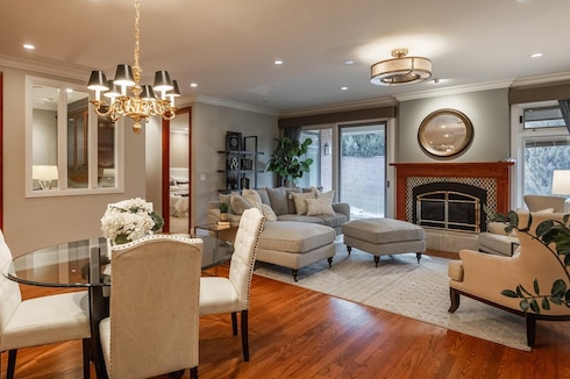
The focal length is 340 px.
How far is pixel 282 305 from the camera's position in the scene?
331 centimetres

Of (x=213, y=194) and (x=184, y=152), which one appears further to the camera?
(x=184, y=152)

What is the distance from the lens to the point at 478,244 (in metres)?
5.21

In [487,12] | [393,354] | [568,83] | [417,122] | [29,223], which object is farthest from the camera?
[417,122]

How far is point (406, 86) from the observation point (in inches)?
224

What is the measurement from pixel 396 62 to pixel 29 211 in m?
4.65

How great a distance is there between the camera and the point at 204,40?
11.3ft

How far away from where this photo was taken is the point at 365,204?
282 inches

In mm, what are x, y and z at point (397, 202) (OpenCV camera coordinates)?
(1975, 230, 6351)

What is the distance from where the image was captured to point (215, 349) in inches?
97.7

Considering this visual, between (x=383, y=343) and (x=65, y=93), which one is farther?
(x=65, y=93)

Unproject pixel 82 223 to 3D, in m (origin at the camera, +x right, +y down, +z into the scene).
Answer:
(-2.79, 0.47, 4.51)

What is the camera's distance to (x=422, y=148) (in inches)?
242

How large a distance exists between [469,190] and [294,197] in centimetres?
276

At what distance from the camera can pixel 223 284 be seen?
2433 mm

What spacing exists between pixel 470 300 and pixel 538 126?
132 inches

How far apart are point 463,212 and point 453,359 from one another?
3.77 metres

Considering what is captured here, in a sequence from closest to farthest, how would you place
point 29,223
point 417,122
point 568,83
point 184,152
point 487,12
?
1. point 487,12
2. point 29,223
3. point 568,83
4. point 417,122
5. point 184,152

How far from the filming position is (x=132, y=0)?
8.46 feet

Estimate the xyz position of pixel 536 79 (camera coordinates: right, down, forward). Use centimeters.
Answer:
(353, -156, 515)

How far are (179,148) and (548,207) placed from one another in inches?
274

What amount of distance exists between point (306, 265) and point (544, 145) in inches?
159

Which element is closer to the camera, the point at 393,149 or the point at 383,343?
the point at 383,343
